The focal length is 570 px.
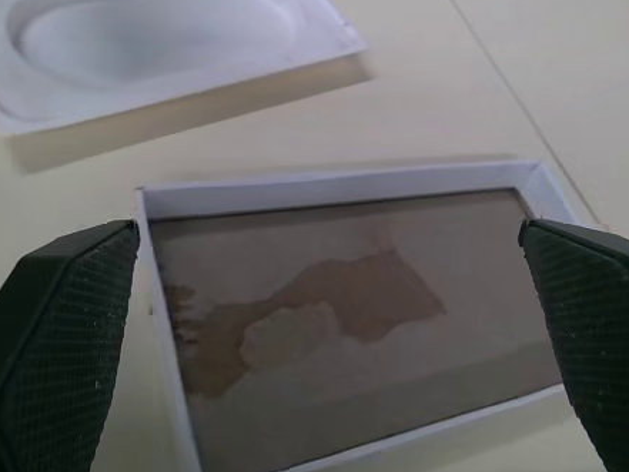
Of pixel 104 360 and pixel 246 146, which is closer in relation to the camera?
pixel 104 360

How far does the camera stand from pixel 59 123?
0.640 ft

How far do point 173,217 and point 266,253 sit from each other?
0.035 metres

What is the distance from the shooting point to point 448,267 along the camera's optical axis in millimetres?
228

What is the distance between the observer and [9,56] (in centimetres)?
20.3

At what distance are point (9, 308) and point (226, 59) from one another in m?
0.204

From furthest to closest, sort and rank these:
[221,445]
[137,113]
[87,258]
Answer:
[137,113], [221,445], [87,258]

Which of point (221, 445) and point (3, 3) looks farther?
point (3, 3)

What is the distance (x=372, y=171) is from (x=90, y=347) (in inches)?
6.45

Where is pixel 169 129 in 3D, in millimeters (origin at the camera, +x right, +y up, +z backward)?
(-57, 42, -216)

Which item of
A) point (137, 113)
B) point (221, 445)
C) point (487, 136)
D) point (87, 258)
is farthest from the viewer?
point (487, 136)

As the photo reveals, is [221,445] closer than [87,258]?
No

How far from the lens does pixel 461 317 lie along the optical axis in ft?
0.715

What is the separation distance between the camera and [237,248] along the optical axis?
0.650ft

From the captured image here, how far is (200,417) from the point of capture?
0.163 meters

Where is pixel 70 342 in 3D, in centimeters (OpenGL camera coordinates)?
(-3.1, -1.3, -7.0)

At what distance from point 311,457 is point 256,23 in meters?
0.197

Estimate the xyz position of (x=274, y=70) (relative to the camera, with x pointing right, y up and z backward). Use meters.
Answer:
(-0.018, 0.075, -0.251)

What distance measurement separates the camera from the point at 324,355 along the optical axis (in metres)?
0.190

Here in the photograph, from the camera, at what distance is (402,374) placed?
0.643ft

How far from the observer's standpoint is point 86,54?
0.719 feet

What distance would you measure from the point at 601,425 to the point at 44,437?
0.239ft

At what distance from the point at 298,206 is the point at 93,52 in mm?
106
